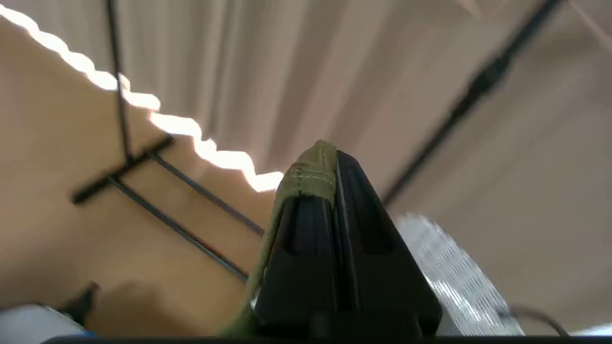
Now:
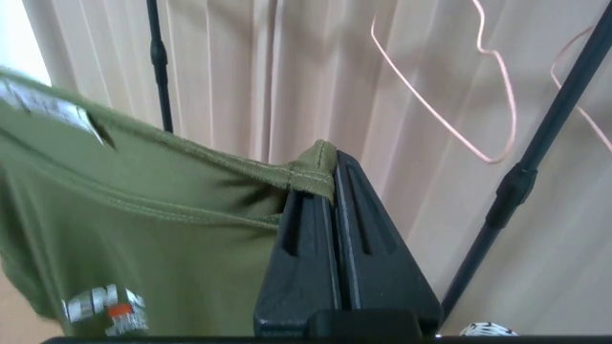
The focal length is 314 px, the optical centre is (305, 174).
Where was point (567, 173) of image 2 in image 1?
[521, 91]
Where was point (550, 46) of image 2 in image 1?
out of view
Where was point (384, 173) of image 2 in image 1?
[353, 69]
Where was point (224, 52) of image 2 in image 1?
out of view
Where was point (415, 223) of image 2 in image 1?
[371, 125]
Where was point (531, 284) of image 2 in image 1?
[457, 192]
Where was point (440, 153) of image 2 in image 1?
[413, 54]
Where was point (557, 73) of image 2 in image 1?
out of view
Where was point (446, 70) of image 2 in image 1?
out of view
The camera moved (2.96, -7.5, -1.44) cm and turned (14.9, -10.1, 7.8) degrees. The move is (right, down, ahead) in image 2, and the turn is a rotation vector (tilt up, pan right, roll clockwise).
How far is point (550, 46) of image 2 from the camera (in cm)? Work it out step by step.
Same point in image 1: out of view, so can't triangulate
Depth ≈ 51.9 cm
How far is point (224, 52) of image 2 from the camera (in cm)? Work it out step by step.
Same point in image 1: out of view, so can't triangulate
Depth ≈ 80.1 cm
